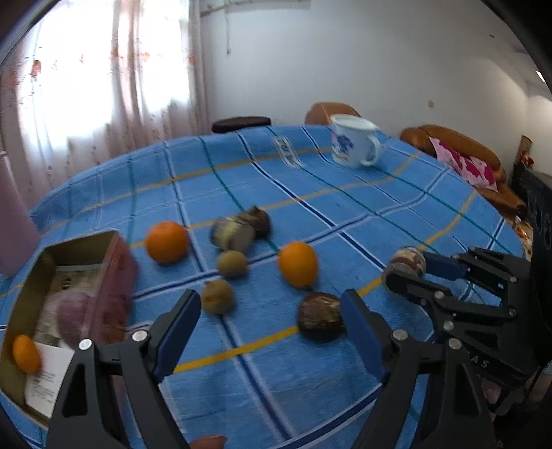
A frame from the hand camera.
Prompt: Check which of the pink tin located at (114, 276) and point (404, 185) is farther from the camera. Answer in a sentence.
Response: Between the pink tin located at (114, 276) and point (404, 185), the object deeper in the scene is point (404, 185).

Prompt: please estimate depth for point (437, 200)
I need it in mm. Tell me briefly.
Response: The camera sees point (437, 200) at a depth of 283 millimeters.

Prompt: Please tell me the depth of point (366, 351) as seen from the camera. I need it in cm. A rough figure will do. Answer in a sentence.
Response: Relative to the camera, point (366, 351) sits at a depth of 7 centimeters.

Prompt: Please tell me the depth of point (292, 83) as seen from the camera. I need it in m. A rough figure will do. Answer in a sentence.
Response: From the viewpoint of this photo, point (292, 83) is 1.92 meters away.

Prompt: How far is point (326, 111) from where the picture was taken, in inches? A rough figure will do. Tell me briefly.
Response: Measured from the camera, point (326, 111) is 48 inches away.

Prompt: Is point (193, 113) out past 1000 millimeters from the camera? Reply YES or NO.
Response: YES

